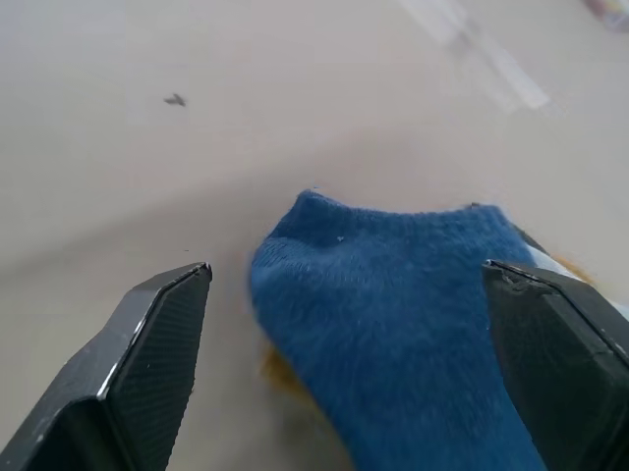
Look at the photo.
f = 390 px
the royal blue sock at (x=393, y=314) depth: 12 centimeters
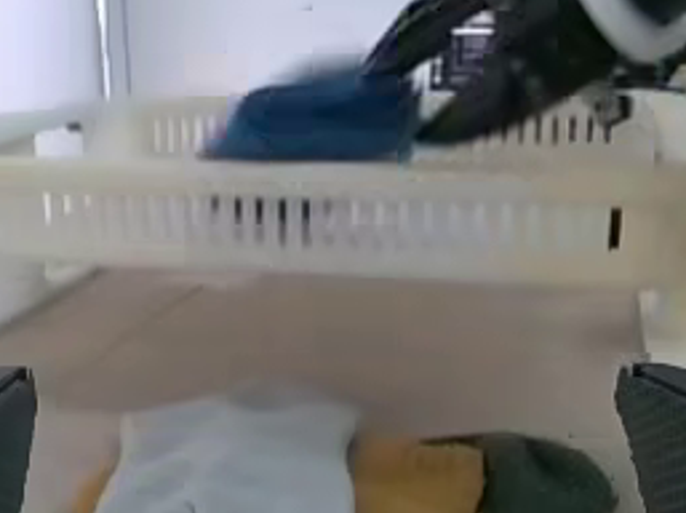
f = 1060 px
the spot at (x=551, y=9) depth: 42 centimeters
